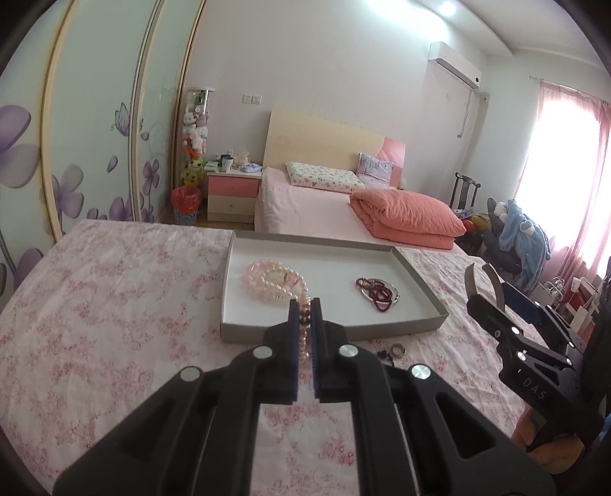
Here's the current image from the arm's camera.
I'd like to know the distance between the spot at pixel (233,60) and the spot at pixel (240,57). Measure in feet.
0.2
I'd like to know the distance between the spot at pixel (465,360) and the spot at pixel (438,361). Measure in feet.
0.2
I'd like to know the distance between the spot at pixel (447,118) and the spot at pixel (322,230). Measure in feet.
8.2
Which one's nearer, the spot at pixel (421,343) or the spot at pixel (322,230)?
spot at pixel (421,343)
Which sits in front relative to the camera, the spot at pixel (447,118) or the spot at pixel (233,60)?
spot at pixel (233,60)
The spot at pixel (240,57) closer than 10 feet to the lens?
yes
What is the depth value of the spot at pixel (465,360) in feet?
0.9
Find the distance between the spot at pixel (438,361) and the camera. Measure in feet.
0.9
